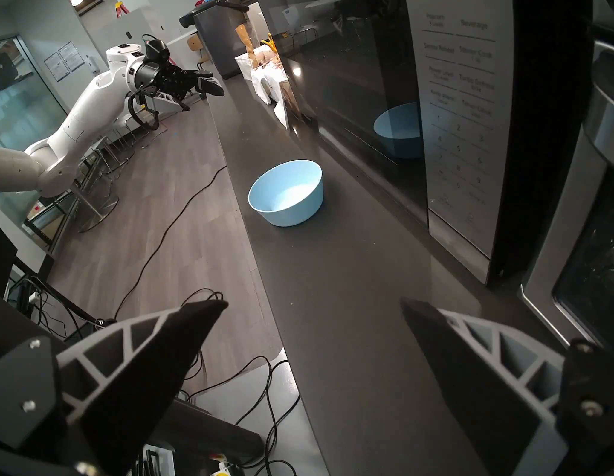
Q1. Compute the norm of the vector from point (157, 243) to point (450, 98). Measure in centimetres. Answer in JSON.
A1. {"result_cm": 231.4}

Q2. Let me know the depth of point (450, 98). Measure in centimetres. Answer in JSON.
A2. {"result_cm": 18.1}

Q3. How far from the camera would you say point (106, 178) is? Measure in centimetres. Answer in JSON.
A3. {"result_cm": 354.2}

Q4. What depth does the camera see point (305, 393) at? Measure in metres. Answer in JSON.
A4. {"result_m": 0.270}

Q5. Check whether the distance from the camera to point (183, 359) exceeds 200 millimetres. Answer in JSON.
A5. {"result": false}

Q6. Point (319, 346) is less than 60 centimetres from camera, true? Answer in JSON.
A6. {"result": true}

